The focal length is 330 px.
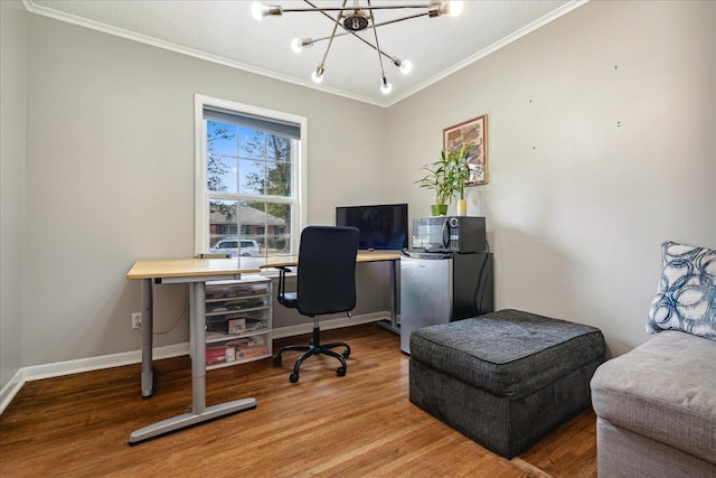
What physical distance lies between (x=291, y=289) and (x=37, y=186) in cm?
202

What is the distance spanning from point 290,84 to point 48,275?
8.37 feet

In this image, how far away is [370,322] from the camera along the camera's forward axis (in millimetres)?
3691

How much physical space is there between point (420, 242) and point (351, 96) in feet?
6.27

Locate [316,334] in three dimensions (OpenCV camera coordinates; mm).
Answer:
(-328, 743, 2541)

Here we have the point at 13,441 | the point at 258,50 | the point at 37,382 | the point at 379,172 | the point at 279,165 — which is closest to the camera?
the point at 13,441

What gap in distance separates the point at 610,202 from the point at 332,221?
2359 millimetres

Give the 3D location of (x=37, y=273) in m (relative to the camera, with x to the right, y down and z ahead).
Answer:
(-2.21, 0.24, 2.24)

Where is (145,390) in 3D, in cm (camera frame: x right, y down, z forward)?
(-130, 92, 199)

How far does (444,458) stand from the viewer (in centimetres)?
144

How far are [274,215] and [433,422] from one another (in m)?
2.31

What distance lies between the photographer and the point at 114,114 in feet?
8.15

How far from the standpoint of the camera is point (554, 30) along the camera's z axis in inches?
91.3

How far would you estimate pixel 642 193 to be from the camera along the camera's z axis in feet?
6.21

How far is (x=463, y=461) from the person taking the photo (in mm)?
1421

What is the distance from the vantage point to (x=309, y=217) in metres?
3.35

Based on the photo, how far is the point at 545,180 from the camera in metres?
2.37

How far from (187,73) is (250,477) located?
9.70 feet

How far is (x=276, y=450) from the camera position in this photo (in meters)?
1.49

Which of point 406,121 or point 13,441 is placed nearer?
point 13,441

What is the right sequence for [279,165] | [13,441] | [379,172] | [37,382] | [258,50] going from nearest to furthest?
1. [13,441]
2. [37,382]
3. [258,50]
4. [279,165]
5. [379,172]

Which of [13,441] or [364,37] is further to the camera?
[364,37]

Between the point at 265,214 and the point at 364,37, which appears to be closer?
the point at 364,37
